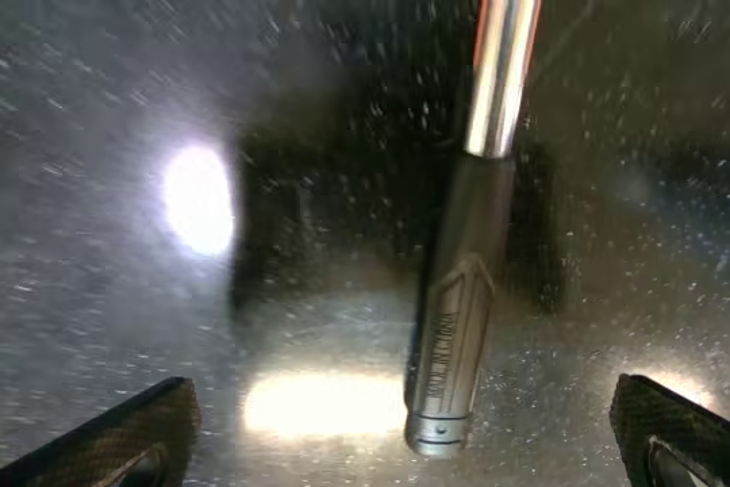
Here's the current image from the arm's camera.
[request] What is the depth gap between the gripper fingertips and the grey ribbed handle seen at x=452, y=318, along the approach direction only?
[reply] 0.014 meters
[request] In the wrist cam view, is the grey ribbed handle seen at x=452, y=318 up or down from where the gripper points, and by how much?
[reply] up 0.008 meters
[request] The shiny metal shaft seen at x=502, y=68: how do the jaws need to move on all three axes to get there?
A. right 0.019 meters / down 0.064 meters / forward 0.023 meters
B. right 0.019 meters / up 0.064 meters / forward 0.023 meters
[reply] B
[request] sideways move needed to align with the grey ribbed handle seen at x=452, y=318?
[reply] right 0.011 meters
